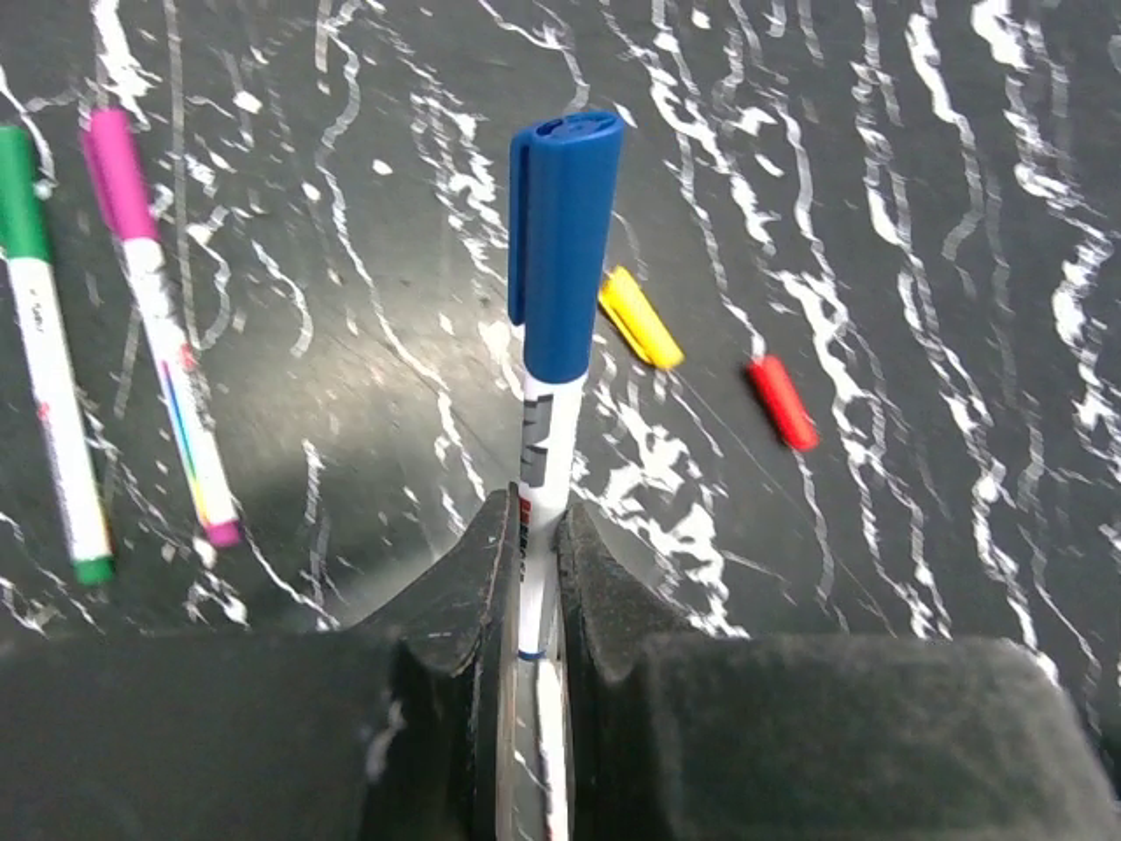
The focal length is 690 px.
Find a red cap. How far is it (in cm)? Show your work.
Location: (780, 402)
Opposite edges: (758, 357), (808, 450)
Apparent span = sqrt((808 - 758)^2 + (450 - 357)^2) = 106 px
Real span ≈ 4.5 cm
Distance = focal length * real span / apparent span = 690 * 4.5 / 106 = 29.3 cm
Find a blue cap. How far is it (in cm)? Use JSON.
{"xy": [561, 237], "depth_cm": 9.3}
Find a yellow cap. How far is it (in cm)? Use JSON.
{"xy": [640, 318], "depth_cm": 26.6}
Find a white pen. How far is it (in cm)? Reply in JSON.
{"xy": [547, 438], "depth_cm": 12.1}
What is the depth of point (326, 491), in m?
0.24
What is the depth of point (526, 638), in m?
0.15
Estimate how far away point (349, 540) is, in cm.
24.0
